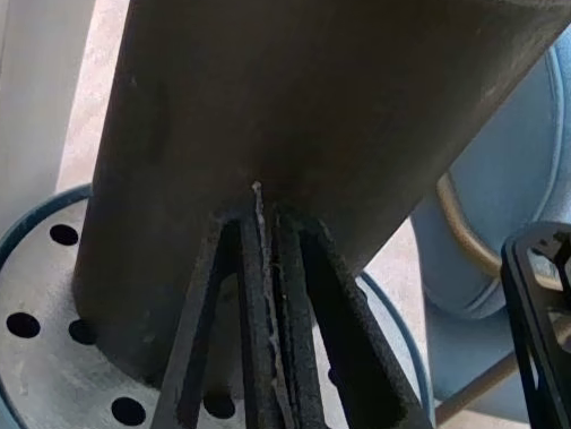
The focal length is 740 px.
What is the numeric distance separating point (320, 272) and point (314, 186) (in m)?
0.023

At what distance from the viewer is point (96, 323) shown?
0.181 meters

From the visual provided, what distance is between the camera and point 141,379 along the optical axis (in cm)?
18.1

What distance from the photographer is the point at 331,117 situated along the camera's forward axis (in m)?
0.129

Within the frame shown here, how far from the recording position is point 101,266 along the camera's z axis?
172 mm

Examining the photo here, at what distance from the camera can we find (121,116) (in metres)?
0.152

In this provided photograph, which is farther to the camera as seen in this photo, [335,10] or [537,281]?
[537,281]

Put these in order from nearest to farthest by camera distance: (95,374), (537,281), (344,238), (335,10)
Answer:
(335,10)
(344,238)
(95,374)
(537,281)

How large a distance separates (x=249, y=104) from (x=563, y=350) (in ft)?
1.083

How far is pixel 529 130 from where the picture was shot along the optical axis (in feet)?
2.119

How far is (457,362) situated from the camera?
2.692 feet

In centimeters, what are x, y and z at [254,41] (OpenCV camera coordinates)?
(-0.5, -2.9, 12.3)

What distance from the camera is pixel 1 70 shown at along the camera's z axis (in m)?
0.150

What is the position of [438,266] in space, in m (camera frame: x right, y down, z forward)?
(0.156, 0.055, 0.792)

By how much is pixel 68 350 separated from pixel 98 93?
0.696 feet

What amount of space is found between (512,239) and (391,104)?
0.379 meters

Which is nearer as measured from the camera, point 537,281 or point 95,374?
point 95,374
